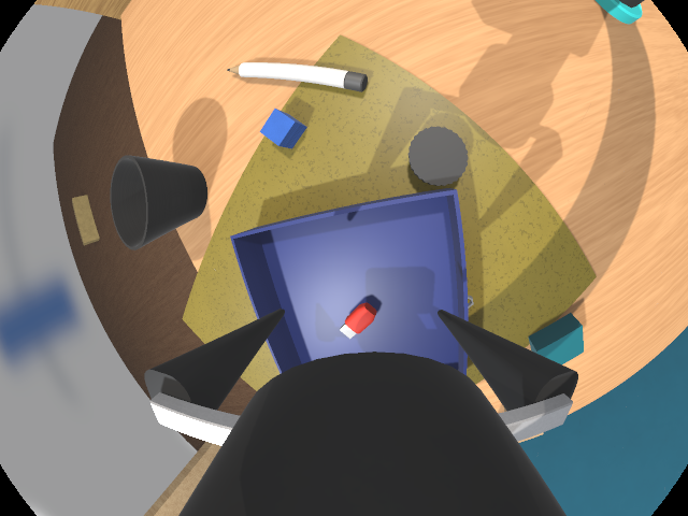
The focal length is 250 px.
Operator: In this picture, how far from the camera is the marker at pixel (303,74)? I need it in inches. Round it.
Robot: It's 6 inches away.
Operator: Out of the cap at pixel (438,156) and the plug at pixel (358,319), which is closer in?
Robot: The cap, I think.
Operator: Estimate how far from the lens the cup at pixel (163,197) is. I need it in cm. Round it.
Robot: Close to 17 centimetres.
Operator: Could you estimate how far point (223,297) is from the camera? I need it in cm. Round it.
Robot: Estimated at 27 centimetres.
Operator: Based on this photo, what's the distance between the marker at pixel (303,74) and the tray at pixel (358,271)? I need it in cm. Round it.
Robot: roughly 17 centimetres
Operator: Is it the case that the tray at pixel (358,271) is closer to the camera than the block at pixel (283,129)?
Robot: no
